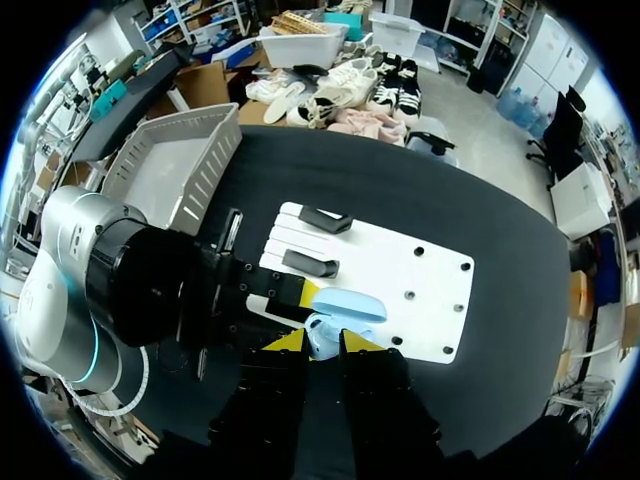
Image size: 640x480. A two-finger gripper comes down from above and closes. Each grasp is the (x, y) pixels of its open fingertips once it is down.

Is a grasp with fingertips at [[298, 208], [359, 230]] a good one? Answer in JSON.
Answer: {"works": true}

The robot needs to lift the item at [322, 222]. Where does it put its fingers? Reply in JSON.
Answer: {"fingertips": [[320, 239], [330, 210]]}

